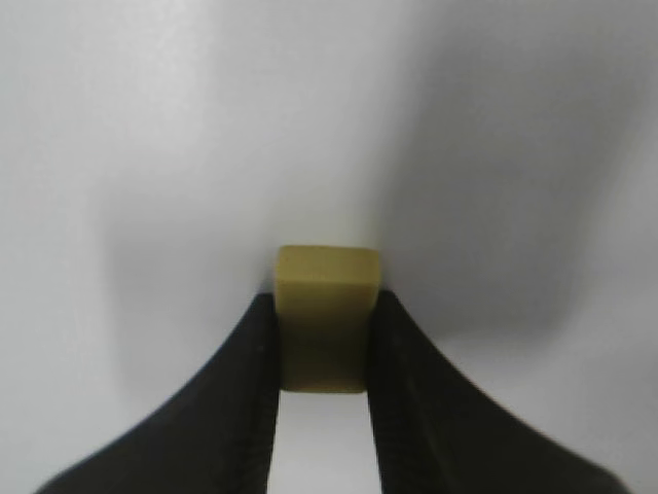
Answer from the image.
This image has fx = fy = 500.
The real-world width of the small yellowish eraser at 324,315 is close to 0.019 m.
